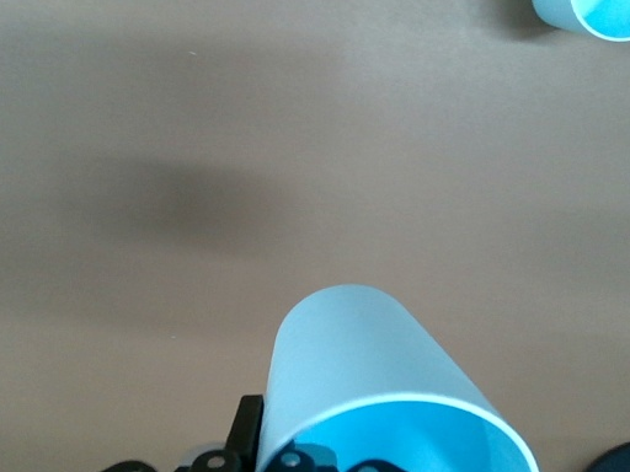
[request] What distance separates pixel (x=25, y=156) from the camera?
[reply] About 16in from the camera.
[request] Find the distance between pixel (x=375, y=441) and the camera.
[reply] It's about 7in away.
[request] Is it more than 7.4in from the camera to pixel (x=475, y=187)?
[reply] Yes.
